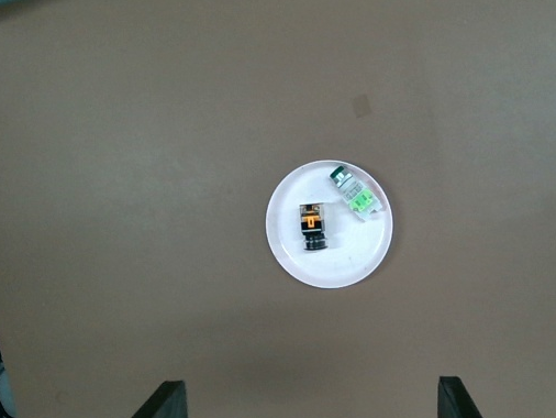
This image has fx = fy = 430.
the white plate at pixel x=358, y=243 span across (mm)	183
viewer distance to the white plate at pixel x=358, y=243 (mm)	622
